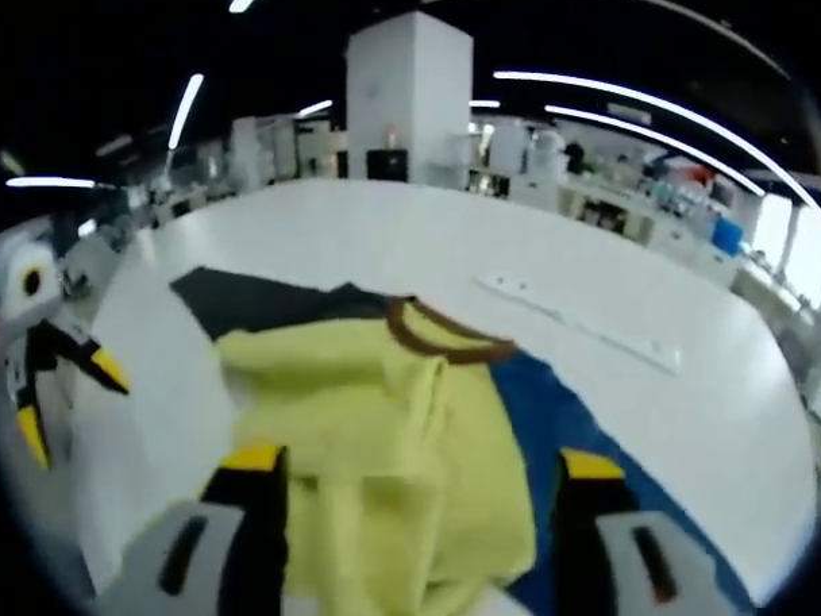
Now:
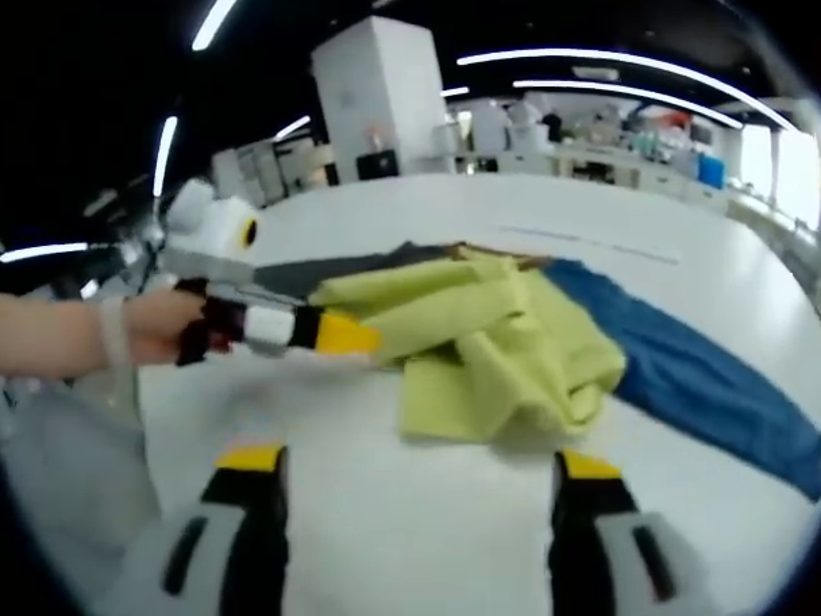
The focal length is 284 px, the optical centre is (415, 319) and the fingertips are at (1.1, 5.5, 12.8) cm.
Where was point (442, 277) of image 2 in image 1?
[344, 370]
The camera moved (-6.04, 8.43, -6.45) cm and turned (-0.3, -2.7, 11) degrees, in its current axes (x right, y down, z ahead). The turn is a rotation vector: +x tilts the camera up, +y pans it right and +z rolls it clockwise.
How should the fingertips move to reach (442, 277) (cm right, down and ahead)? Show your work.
In image 1: (344, 370)
Lens distortion: small
Corrected for the turn = (344, 370) rotated by (0.3, 2.7, -11) degrees = (369, 379)
Shift in y = 379 − 277 = 102 px
Pixels from centre = 379 − 319 = 60 px
Depth = (focal length × move down − pixels from centre × move ahead) ÷ shift = (284 × 8.43 − 60 × (-6.45)) ÷ 102 = (2394.12 − (-387)) ÷ 102 = 2781.12 ÷ 102 = 27.3 cm
Right of the camera = (x − centre x) × depth ÷ focal length = (442 − 415) × 27.3 ÷ 284 = 2.6 cm
Down from the camera = (y − centre y) × depth ÷ focal length = (277 − 319) × 27.3 ÷ 284 = -4.0 cm
From the fingertips = (right, down, depth) − fingertips = (2.6, -4.0, 27.3) − (1.1, 5.5, 12.8) = (1.5, -9.5, 14.5) cm
Between the fingers? no
